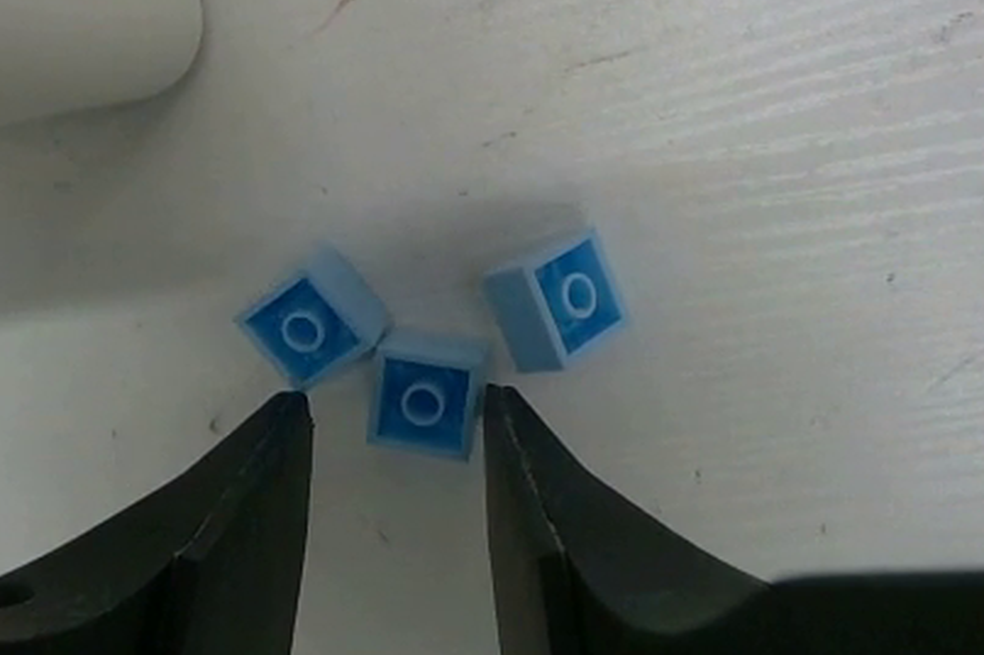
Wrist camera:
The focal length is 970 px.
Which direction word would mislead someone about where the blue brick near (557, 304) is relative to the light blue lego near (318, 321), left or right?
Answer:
Left
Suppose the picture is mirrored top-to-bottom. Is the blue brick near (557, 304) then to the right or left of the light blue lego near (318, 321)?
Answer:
Right
